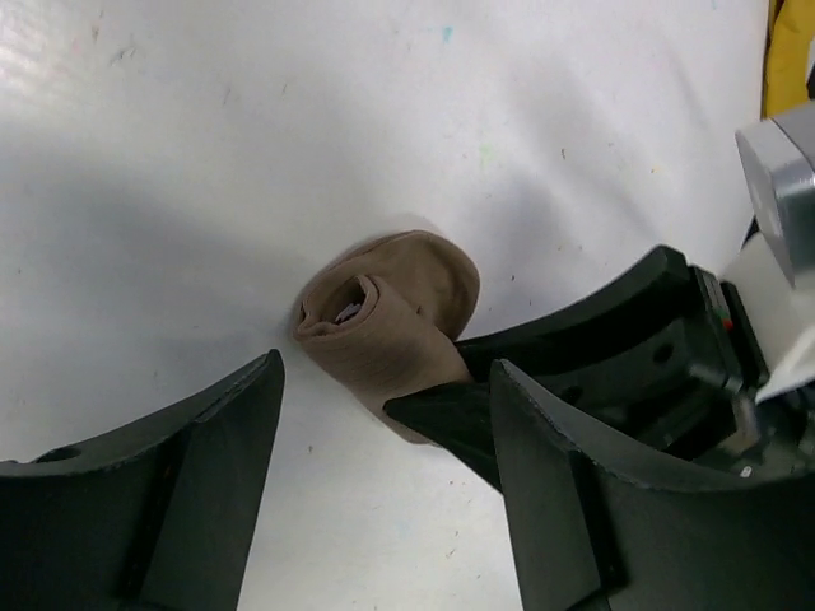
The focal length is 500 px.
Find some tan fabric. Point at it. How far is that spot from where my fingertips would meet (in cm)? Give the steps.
Where the fingertips would meet: at (385, 368), depth ≈ 14.9 cm
Tan fabric: at (411, 283), depth ≈ 21.9 cm
Ahead = object depth − fingertip depth = 21.9 − 14.9 = 7.0 cm
Right of the fingertips ≈ 0.9 cm
Down from the fingertips ≈ -2.9 cm
Distance = √(ahead² + right² + down²) = √(7.0² + 0.9² + (-2.9)²) = 7.6 cm
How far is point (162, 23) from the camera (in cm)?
14.7
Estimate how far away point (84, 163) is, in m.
0.145
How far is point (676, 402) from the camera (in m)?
0.150
